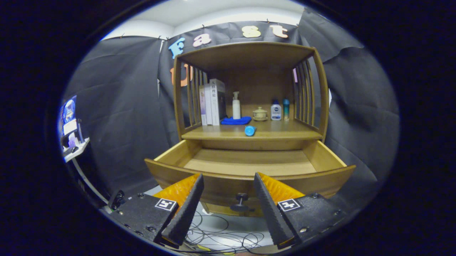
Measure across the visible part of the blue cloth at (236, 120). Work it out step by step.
Real size ~ 15.6 cm
Opposite edges: (220, 122), (250, 120)
Apparent size = sqrt((250 - 220)**2 + (122 - 120)**2) = 30 px
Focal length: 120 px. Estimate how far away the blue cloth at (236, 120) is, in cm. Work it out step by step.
Depth = focal length * real size / apparent size = 120 * 15.6 / 30 = 62.4 cm
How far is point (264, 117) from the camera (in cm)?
60.4
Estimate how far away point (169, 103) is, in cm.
109.4
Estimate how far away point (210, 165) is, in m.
0.400
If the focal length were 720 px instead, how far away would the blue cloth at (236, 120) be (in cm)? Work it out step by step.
Depth = focal length * real size / apparent size = 720 * 15.6 / 30 = 374.4 cm
